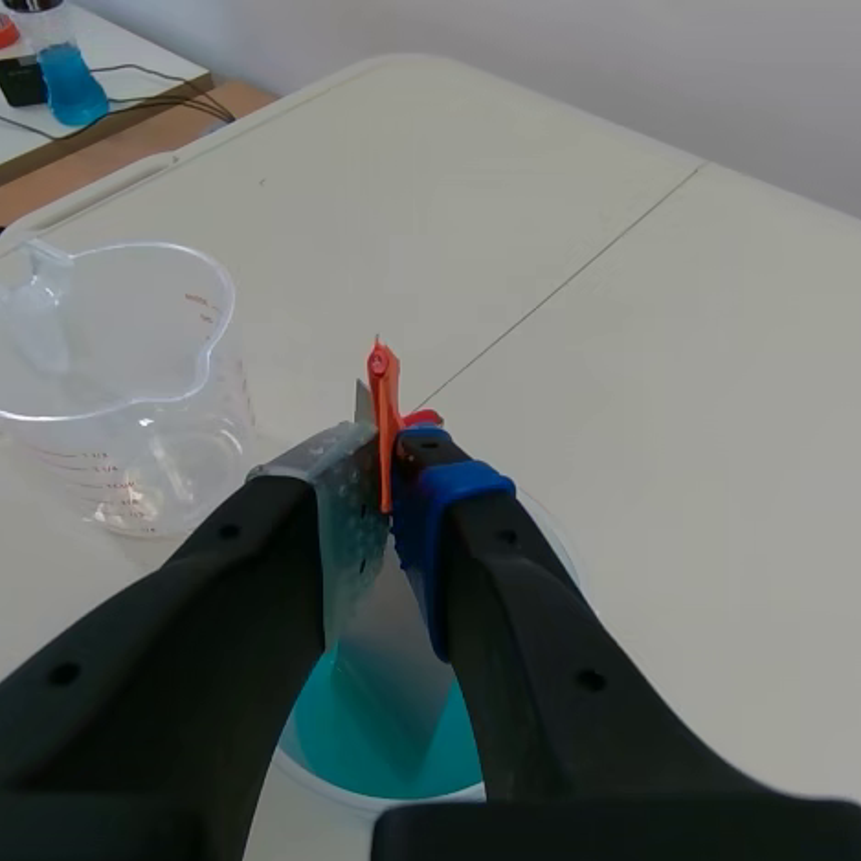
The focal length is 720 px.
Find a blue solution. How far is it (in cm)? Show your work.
Position in the image: (78, 101)
Opposite edges: (49, 94), (90, 74)
Span in pixels = sqrt((90 - 49)^2 + (94 - 74)^2) = 46 px
Physical span ≈ 5.6 cm
Distance from the camera = focal length * physical span / span in pixels = 720 * 5.6 / 46 = 87.7 cm
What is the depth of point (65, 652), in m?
0.07
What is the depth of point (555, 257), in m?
0.40
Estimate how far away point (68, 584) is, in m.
0.28
